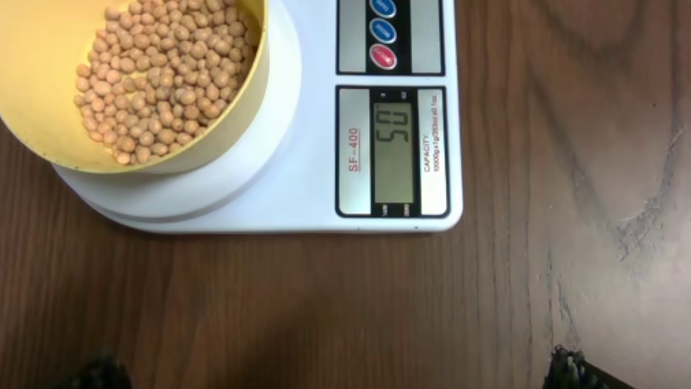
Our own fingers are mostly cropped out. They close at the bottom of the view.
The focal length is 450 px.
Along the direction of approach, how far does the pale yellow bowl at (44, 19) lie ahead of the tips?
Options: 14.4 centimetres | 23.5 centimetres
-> 14.4 centimetres
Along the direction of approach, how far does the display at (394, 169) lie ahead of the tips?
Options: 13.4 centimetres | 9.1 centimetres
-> 13.4 centimetres
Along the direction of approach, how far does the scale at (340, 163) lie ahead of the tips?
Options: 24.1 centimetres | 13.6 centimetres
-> 13.6 centimetres
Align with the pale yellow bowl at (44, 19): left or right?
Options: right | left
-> left
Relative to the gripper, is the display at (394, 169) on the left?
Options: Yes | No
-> No
